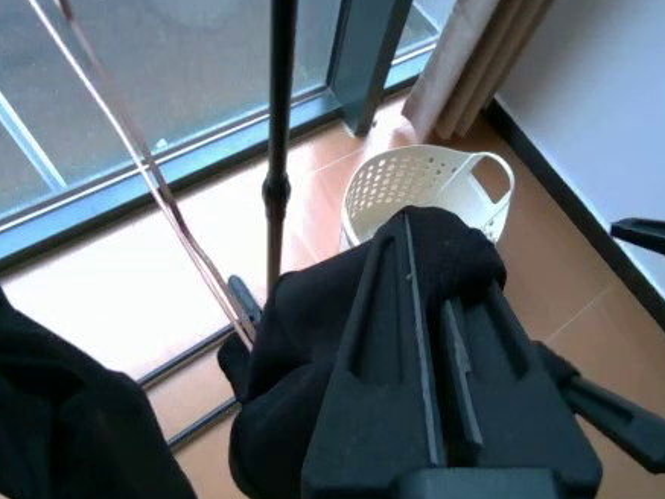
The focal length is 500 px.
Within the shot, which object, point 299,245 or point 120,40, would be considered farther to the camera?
point 299,245

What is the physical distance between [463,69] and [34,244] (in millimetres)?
1185

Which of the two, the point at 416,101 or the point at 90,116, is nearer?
the point at 90,116

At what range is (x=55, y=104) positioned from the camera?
1110 mm

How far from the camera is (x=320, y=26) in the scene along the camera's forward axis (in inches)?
54.11

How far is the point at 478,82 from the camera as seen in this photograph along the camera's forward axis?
4.748ft

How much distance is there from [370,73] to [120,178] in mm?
737

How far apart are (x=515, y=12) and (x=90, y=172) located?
1175 millimetres

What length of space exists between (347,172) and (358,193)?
0.903 feet

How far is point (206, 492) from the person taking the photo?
1.165m

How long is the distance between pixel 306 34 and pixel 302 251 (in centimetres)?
59.9

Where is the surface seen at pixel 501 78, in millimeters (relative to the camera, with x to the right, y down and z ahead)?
(551, -558, 1564)

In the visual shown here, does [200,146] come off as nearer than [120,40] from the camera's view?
No

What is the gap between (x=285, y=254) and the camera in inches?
56.20

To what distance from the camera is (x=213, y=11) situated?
1.129m

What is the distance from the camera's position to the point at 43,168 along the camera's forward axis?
1.249m

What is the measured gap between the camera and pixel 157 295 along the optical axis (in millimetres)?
1337

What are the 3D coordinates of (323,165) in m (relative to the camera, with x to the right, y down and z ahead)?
(-0.023, -0.265, 1.568)

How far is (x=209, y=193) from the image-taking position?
1.473 metres

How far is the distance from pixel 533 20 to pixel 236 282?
1084 millimetres

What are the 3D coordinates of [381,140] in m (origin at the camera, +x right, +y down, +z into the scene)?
(0.166, -0.362, 1.642)
